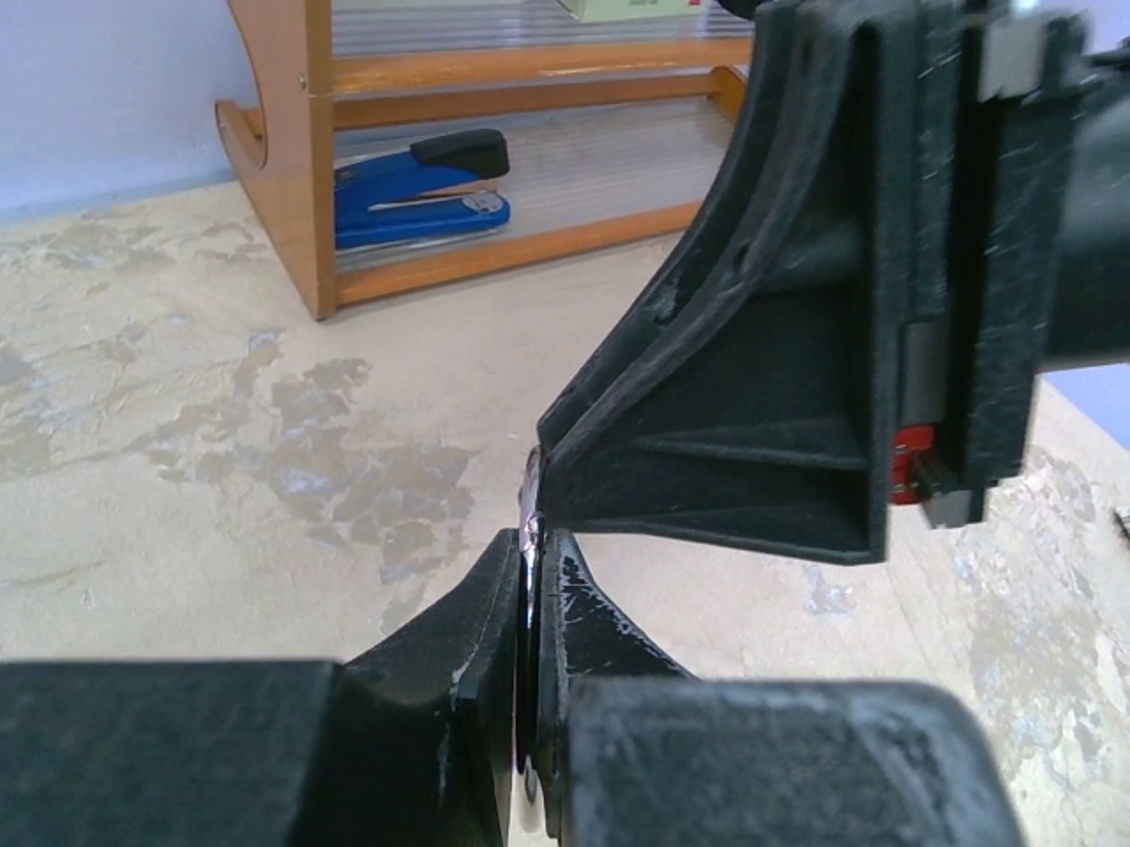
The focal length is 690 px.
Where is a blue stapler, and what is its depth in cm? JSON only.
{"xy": [385, 202], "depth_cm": 45.0}
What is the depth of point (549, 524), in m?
0.162
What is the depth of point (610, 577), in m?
0.377
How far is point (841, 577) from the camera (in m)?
0.417
